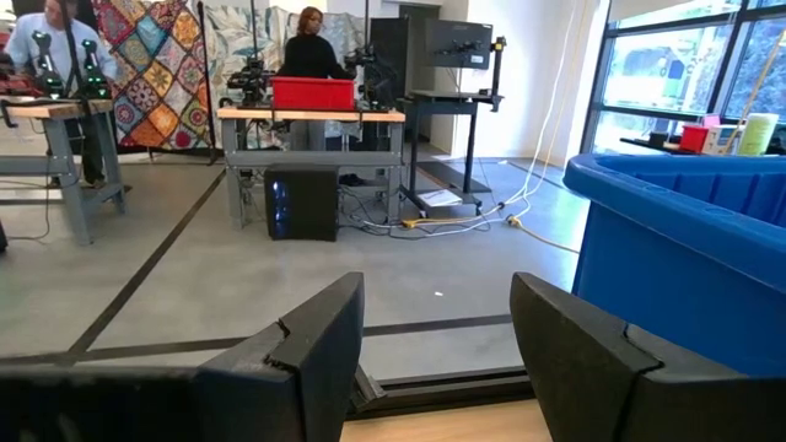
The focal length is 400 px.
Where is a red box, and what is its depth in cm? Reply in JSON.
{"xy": [301, 93], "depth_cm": 261.6}
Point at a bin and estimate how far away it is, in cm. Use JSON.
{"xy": [680, 269], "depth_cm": 17.5}
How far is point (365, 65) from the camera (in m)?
3.18
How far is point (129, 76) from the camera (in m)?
4.55
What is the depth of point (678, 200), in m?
0.17
